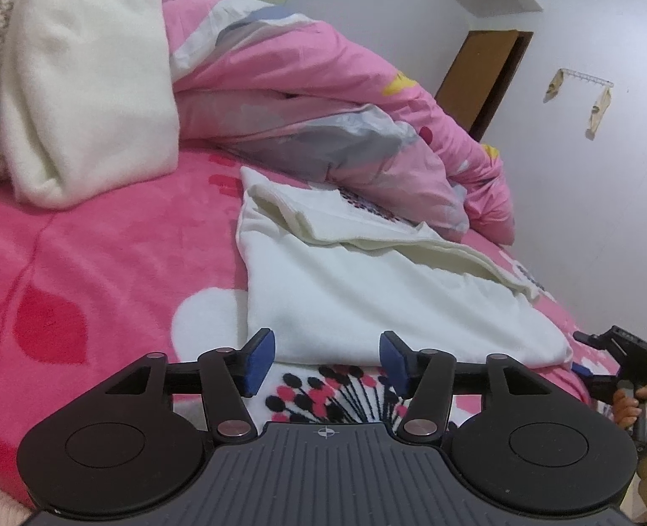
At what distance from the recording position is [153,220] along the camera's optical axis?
0.22 metres

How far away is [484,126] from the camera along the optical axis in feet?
6.54

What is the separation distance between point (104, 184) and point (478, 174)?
3.013 feet

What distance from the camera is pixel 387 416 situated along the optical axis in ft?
0.54

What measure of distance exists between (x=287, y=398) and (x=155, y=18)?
0.44 meters

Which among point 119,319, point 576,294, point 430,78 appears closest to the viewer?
point 119,319

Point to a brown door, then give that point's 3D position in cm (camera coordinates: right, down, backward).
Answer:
(482, 78), at (126.8, -147.6, -197.3)

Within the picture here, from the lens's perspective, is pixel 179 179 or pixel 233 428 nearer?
pixel 233 428

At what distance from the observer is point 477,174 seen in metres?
0.83

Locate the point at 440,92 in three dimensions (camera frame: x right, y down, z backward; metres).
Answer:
(1.106, -1.629, -2.543)

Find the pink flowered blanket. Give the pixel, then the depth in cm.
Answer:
[116, 259], 16.6 cm

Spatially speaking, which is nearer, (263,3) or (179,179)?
(179,179)

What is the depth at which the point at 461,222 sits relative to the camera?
2.061 ft

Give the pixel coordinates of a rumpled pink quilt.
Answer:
[326,95]

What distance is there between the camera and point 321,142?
1.654 feet

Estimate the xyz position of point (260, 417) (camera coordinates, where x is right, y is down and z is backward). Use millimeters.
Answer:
(-30, 72, -133)

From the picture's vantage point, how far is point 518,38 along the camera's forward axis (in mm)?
1640

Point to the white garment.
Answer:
[368,289]

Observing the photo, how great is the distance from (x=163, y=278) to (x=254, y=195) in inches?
4.97

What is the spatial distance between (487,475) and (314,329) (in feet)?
0.46

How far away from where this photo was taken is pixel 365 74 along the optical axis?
1.557 ft
